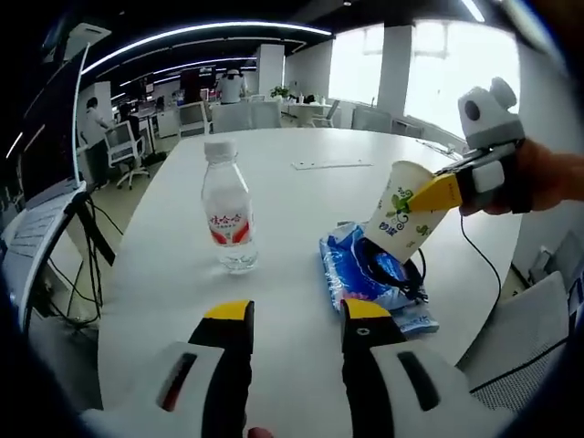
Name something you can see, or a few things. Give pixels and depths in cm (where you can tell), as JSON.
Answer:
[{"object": "paper cup", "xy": [404, 222], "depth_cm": 14.4}, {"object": "white bench", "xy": [179, 283], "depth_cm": 22.2}, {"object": "smaller blue-and-white packet", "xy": [412, 320], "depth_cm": 18.6}, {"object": "water bottle", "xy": [227, 218]}, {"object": "long flat white strip", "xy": [331, 165], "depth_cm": 58.4}, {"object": "black cable", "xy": [399, 281]}]

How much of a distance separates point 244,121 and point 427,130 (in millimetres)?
2448

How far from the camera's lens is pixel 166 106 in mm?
3888

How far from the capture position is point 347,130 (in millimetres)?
1152

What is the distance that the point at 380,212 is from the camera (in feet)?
0.53

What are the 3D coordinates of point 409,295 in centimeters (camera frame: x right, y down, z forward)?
(13.4, 9.4, 19.0)

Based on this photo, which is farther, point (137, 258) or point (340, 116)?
point (340, 116)

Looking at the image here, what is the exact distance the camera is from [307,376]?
14.7cm

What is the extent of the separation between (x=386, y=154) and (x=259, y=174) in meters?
0.60

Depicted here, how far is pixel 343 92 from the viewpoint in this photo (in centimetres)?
348.3

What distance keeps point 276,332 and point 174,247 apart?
0.22 m

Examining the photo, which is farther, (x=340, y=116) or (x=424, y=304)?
(x=340, y=116)

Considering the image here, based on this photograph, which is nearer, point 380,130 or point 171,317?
point 171,317

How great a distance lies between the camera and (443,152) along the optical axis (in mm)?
1186

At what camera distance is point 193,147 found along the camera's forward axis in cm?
71.8

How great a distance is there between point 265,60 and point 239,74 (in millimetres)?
3296

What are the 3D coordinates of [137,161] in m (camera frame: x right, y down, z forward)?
(-2.254, -0.779, 1.917)

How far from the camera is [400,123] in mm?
1959
